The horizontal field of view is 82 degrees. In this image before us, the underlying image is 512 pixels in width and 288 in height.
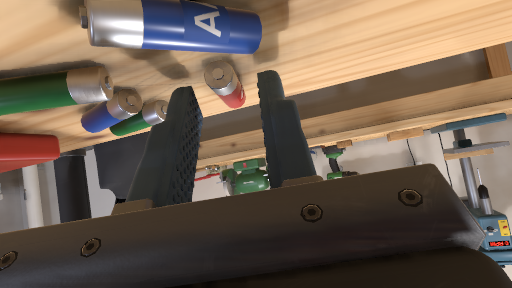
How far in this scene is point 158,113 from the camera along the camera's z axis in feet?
0.587

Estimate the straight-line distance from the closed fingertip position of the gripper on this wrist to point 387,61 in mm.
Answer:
105

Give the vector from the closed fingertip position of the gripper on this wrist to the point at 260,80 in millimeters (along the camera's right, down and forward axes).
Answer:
(16, -5, -15)

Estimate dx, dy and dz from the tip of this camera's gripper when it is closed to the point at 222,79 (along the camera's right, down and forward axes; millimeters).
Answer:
(-1, -5, -17)

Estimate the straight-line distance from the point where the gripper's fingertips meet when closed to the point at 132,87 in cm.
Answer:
5.0

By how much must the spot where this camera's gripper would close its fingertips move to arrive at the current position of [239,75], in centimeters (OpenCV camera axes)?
(0.5, -1.3, 1.0)

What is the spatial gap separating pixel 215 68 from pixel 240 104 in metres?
0.045

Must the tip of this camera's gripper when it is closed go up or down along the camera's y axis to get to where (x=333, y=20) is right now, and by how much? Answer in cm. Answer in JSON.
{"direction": "up", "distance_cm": 2.3}

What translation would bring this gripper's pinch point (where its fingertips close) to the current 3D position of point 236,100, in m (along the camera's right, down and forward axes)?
(0.003, 0.001, 0.012)

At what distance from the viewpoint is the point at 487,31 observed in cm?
16.0

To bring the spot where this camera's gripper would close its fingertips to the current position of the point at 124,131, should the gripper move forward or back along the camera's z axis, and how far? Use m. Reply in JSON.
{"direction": "forward", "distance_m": 0.047}

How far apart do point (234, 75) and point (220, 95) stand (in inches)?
0.63

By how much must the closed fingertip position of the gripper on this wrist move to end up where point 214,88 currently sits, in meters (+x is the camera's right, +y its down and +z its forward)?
(-0.005, 0.000, -0.017)

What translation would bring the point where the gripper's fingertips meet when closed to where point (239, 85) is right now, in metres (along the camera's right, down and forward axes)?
(0.005, -0.006, 0.002)

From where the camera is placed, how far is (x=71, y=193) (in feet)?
1.811

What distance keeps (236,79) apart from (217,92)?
1.1 cm

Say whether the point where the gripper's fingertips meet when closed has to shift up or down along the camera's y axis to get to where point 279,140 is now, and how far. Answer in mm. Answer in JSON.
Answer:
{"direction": "down", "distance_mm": 24}

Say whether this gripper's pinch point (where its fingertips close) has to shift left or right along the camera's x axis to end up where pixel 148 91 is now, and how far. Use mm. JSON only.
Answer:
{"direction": "left", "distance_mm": 45}

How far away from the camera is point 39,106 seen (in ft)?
0.384

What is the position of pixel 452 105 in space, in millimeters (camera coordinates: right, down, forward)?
(750, -147, 1125)
